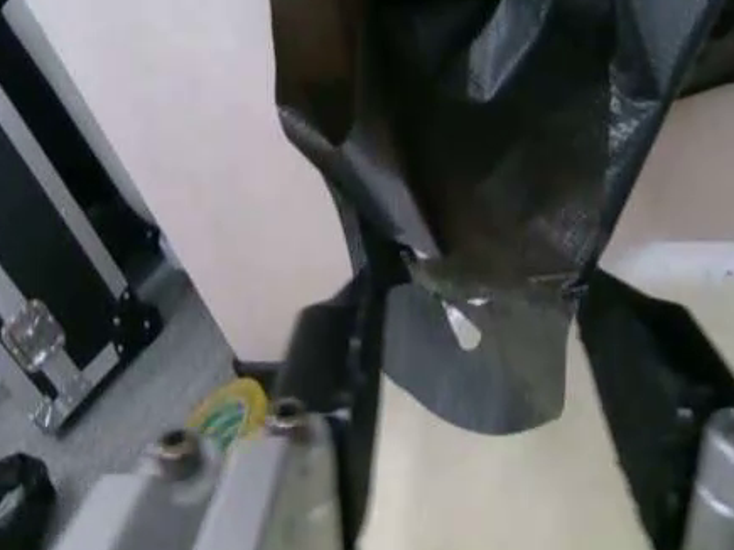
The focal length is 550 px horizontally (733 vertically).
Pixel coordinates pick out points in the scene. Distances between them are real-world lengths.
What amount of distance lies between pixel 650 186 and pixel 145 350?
1.022 meters

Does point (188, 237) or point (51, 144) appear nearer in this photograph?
point (188, 237)

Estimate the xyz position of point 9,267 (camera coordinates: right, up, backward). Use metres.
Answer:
(-0.603, 0.008, -0.988)

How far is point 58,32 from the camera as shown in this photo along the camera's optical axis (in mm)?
604

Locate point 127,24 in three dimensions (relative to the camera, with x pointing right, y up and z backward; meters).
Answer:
(-0.219, 0.172, -0.531)

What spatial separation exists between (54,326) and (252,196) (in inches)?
26.03

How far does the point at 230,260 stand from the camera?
0.641 m

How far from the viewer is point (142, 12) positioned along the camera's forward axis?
51.1 centimetres

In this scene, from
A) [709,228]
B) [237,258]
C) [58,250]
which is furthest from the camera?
[58,250]

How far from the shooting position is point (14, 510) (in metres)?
0.771

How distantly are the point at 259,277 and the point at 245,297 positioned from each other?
5.0 cm

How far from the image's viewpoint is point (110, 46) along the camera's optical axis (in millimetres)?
563

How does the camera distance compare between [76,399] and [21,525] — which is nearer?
[21,525]

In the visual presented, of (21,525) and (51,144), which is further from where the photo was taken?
(51,144)

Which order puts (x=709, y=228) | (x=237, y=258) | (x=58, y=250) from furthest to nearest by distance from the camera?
(x=58, y=250)
(x=237, y=258)
(x=709, y=228)

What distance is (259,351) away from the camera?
0.714m

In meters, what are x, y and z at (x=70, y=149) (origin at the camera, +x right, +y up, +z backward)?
(-0.599, 0.190, -1.178)

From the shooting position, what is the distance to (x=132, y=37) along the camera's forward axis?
0.538 metres

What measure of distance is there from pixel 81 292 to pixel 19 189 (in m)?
0.162

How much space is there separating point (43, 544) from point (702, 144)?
0.934 metres

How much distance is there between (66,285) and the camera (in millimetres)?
1041

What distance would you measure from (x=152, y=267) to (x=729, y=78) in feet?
4.563

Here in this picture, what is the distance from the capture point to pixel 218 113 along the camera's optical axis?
52.2cm
